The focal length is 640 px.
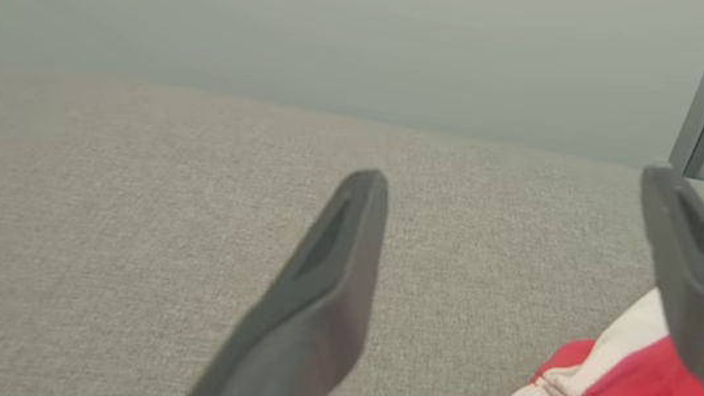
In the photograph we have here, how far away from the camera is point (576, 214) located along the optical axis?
359mm

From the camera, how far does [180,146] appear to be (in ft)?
1.251

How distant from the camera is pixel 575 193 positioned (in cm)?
38.5

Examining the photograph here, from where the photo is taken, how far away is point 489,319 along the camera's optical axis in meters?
0.279

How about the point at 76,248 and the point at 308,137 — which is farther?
the point at 308,137

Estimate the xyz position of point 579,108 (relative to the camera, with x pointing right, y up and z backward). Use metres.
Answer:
(0.245, 0.094, -0.675)

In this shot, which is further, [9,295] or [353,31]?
[353,31]

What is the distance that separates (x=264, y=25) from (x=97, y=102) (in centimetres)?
27.6

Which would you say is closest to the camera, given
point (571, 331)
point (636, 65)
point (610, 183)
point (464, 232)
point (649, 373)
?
point (649, 373)

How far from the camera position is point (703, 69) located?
2.074 ft

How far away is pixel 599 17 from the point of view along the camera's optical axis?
614 millimetres

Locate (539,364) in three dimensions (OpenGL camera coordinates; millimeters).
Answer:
(74, -67, -260)

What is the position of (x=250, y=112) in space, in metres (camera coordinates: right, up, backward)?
(-0.061, 0.054, -0.428)

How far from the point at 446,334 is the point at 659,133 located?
527 millimetres

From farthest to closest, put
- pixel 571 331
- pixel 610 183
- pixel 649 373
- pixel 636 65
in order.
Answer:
pixel 636 65
pixel 610 183
pixel 571 331
pixel 649 373

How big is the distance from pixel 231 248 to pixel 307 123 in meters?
0.140

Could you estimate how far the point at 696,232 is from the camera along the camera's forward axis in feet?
0.267

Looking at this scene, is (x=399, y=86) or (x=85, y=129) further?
(x=399, y=86)

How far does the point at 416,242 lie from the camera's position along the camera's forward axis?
0.321m

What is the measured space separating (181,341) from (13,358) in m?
0.051

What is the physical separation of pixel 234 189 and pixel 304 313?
0.269m

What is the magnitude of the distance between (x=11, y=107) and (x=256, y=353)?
376 mm

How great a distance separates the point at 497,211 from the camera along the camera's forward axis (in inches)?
13.89
